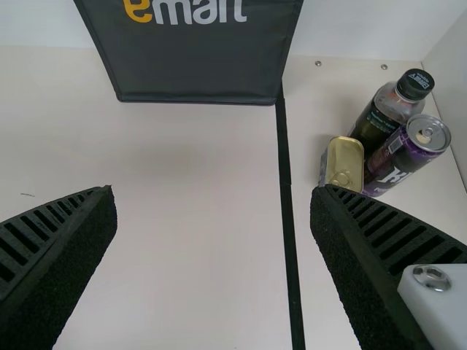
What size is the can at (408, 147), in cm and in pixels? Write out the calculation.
True size: about 12.8 cm
Edges: (364, 178), (443, 123)
Apparent size = sqrt((443 - 364)^2 + (178 - 123)^2) = 96 px
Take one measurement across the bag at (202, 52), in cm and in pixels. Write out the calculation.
True size: about 28.2 cm
Edges: (99, 52), (287, 52)
Apparent size = 287 - 99 = 188 px
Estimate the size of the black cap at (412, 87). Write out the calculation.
True size: about 4.0 cm
Edges: (405, 97), (425, 72)
Apparent size = sqrt((425 - 405)^2 + (97 - 72)^2) = 32 px
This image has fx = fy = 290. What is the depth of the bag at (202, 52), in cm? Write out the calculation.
Depth = focal length * true size / apparent size = 290 * 28.2 / 188 = 43.5 cm
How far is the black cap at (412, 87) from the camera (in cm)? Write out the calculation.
Depth = focal length * true size / apparent size = 290 * 4.0 / 32 = 36.2 cm
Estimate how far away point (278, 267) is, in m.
0.415
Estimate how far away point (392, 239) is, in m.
0.079
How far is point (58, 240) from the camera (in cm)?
8.0
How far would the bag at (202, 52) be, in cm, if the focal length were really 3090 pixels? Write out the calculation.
Depth = focal length * true size / apparent size = 3090 * 28.2 / 188 = 463.5 cm
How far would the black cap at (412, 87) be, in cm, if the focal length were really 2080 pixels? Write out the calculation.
Depth = focal length * true size / apparent size = 2080 * 4.0 / 32 = 260.0 cm
